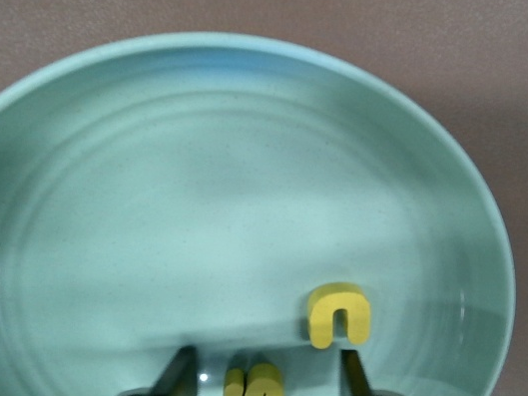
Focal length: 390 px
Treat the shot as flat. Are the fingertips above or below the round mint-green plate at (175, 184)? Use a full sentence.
The fingertips appear below the round mint-green plate at (175, 184) in the shot.

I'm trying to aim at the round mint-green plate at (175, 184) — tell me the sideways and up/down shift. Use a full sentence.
The alignment correction needed for the round mint-green plate in the tool frame is 3.0 cm left and 7.8 cm up.

